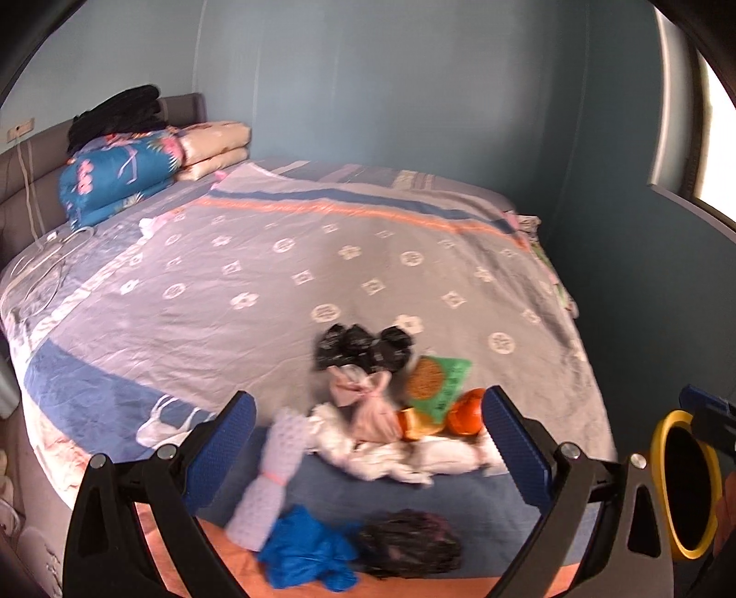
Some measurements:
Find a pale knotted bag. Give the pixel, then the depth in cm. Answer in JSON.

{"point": [368, 405], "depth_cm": 27.7}

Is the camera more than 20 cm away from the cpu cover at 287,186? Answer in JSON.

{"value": null}

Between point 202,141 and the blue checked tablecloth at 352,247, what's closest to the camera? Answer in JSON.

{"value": null}

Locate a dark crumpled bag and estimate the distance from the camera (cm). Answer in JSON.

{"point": [410, 548], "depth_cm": 15.1}

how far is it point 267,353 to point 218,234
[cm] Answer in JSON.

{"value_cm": 41.8}

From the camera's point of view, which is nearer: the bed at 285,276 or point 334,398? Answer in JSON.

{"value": "point 334,398"}

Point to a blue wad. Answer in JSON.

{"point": [308, 552]}

